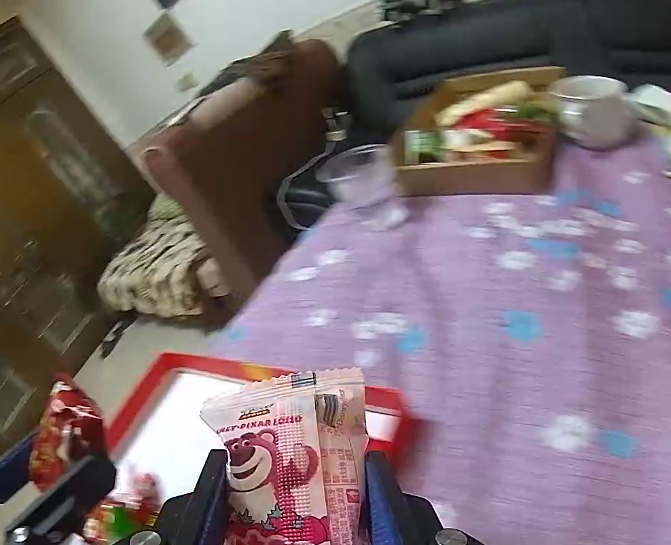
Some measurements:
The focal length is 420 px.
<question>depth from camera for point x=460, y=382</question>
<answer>0.8ft</answer>
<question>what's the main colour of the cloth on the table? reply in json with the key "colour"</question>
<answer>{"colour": "purple"}</answer>
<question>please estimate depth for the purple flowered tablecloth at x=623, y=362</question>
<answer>0.7ft</answer>
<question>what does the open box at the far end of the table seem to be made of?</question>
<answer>it looks like it's made of cardboard.</answer>
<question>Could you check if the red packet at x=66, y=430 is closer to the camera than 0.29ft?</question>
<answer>no</answer>
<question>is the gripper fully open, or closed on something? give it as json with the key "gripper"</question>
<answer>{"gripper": "closed on something"}</answer>
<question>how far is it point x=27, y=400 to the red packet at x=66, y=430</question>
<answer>10.2ft</answer>
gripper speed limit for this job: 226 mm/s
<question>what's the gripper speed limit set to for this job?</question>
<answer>226 mm/s</answer>
